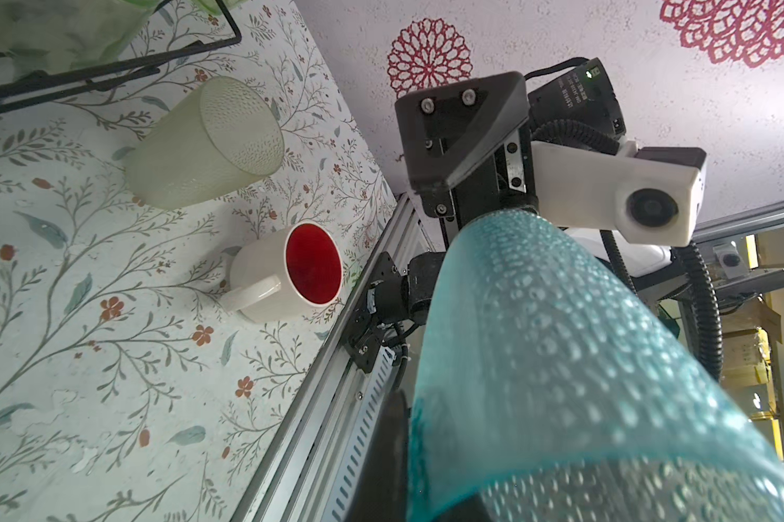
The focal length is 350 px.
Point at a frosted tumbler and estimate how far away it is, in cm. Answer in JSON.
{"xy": [206, 143], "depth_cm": 24.7}
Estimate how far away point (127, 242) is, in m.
0.287
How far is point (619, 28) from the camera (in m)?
0.605
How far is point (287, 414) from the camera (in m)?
0.370
